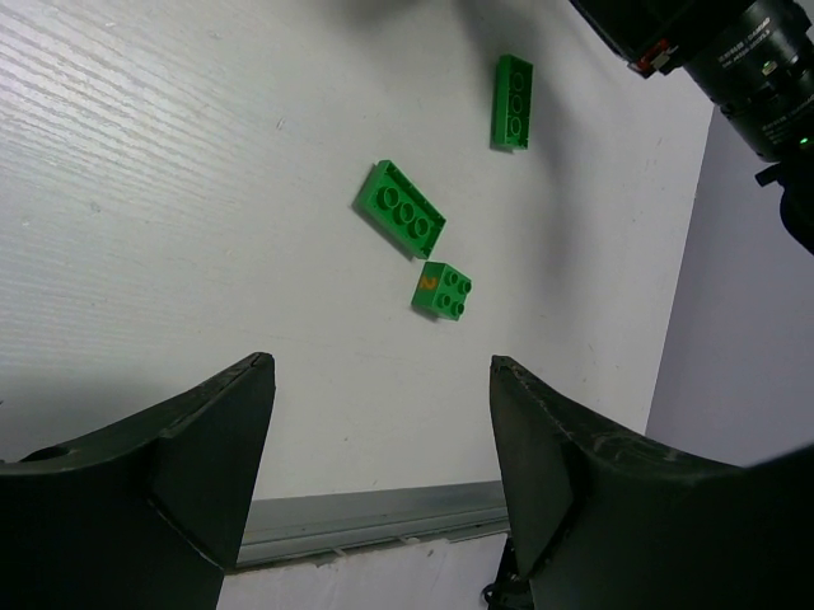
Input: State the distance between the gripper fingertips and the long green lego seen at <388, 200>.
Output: The long green lego seen at <388, 200> is 18.1 centimeters away.
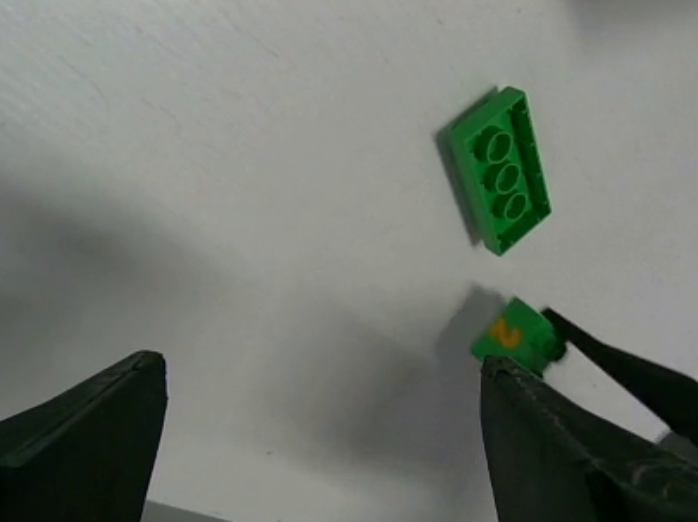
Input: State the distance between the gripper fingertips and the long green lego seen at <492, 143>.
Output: The long green lego seen at <492, 143> is 14.0 centimeters away.
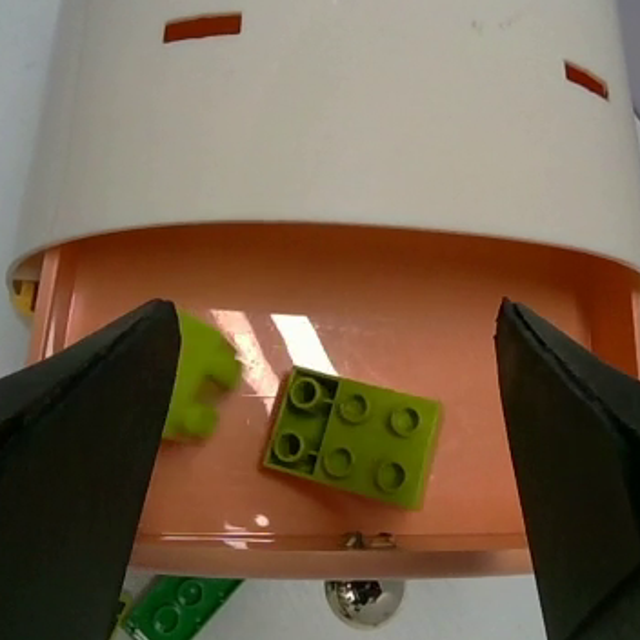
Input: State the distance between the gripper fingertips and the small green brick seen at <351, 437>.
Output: The small green brick seen at <351, 437> is 7.3 centimeters away.
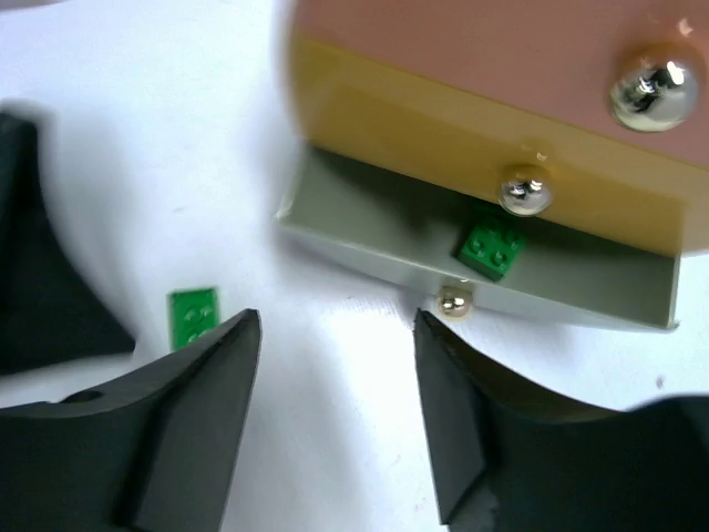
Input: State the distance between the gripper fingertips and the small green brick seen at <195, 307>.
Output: The small green brick seen at <195, 307> is 17.8 centimeters away.
